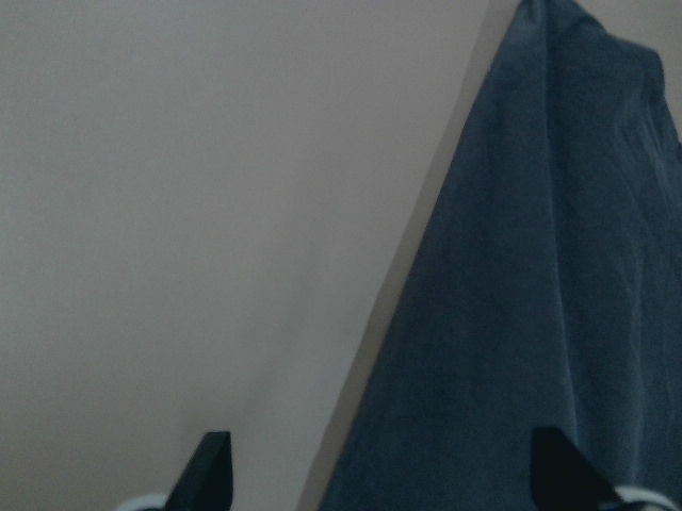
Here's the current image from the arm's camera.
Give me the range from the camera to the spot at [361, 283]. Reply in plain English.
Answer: The spot at [361, 283] sits 10.0 inches from the camera.
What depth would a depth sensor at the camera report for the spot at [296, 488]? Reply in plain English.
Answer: Looking through the camera, the spot at [296, 488] is about 8.9 inches away.
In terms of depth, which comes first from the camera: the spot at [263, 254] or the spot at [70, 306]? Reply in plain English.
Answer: Out of the spot at [263, 254] and the spot at [70, 306], closest to the camera is the spot at [70, 306].
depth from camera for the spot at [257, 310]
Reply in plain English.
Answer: Along the camera's viewing axis, the spot at [257, 310] is 9.0 inches out.
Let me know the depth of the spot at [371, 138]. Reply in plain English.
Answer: The distance between the lens and the spot at [371, 138] is 10.6 inches.
